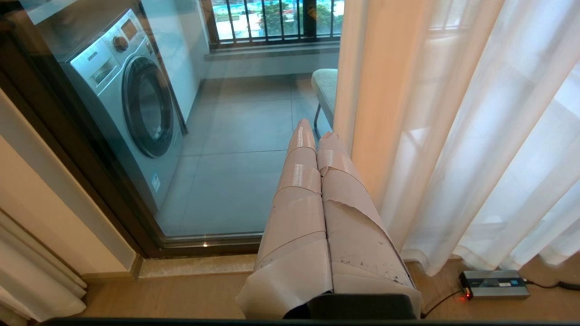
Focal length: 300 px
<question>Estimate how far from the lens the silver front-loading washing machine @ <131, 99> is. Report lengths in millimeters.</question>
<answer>812 mm.</answer>
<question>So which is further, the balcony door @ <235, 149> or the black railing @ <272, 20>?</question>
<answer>The balcony door.</answer>
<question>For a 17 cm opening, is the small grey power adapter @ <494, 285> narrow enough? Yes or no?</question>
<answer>Yes.</answer>
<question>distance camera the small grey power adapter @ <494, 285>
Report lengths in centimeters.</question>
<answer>116.4 cm.</answer>
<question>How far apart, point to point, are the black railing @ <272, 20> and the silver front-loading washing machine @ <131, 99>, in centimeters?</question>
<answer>45.3 cm.</answer>
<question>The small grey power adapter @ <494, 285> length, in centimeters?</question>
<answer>24.0 cm.</answer>
